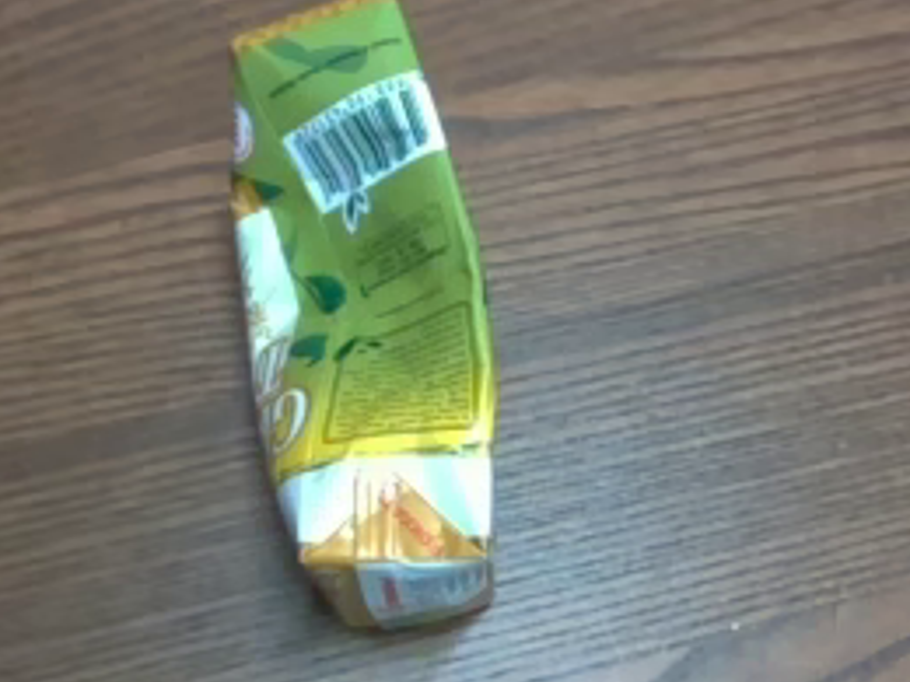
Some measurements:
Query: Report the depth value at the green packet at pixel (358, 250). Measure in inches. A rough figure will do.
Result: Roughly 9 in from the viewpoint.
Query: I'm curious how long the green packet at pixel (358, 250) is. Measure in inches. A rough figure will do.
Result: That's around 5 in.
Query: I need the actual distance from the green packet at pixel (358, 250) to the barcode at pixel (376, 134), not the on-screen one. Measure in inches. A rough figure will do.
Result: ~1 in
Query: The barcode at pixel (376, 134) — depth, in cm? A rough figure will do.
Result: Maybe 24 cm.
